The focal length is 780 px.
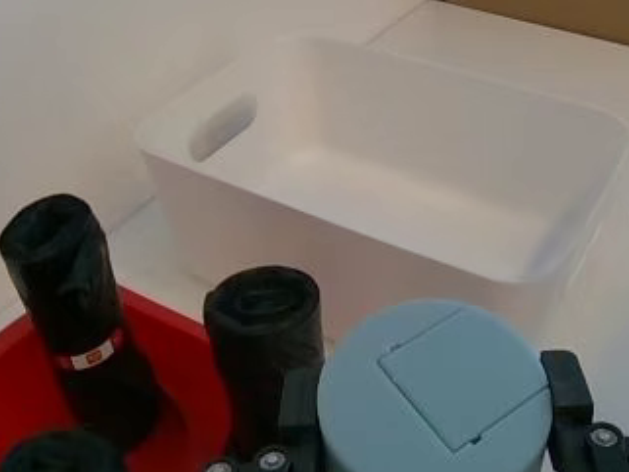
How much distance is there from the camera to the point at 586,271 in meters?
0.560

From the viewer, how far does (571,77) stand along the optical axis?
0.774m

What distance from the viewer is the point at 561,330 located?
1.704ft

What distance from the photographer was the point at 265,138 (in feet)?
2.122

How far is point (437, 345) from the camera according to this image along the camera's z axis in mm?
175

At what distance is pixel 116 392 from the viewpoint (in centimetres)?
43.7

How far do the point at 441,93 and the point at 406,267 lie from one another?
20.4 cm

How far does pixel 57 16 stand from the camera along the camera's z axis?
20.50 inches

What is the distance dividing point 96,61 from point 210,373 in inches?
9.74

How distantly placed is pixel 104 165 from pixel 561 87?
450mm

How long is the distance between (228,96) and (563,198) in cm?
26.9

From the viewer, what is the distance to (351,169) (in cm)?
66.4

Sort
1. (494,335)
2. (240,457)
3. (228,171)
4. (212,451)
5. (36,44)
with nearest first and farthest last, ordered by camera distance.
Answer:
(494,335), (240,457), (212,451), (36,44), (228,171)

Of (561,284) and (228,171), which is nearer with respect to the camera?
(561,284)

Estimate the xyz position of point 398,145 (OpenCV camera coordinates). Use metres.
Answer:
(0.070, -0.075, 0.632)

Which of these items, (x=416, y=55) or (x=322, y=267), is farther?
(x=416, y=55)

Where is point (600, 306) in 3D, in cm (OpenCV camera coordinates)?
(20.0, 5.0, 53.2)

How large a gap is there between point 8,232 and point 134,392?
0.389 ft

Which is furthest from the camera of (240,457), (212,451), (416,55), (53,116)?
(416,55)

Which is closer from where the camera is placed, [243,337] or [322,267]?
[243,337]

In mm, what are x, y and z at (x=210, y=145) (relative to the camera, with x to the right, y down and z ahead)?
(-79, -70, 603)

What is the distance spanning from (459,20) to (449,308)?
76.8 cm

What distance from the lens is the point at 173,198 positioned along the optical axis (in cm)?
53.0
